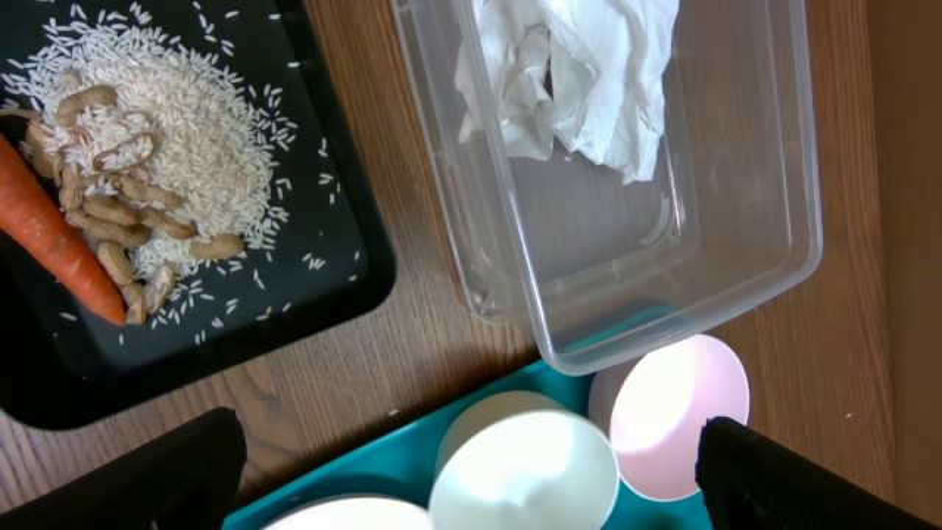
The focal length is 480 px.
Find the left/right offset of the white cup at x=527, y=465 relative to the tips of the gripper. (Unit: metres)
right: 0.039 metres
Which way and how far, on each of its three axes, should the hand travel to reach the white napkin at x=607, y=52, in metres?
right: 0.071 metres / up: 0.063 metres / forward: 0.203 metres
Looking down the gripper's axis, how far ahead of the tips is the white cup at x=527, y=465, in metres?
0.167 metres
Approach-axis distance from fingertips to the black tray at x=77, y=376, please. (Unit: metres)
0.126 metres
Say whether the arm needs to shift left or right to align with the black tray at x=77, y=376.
left
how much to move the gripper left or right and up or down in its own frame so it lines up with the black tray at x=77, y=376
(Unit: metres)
left: 0.207 metres / down: 0.089 metres
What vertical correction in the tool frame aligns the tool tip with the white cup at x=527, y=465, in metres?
down: 0.199 metres
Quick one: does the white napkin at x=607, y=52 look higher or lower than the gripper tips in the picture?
higher
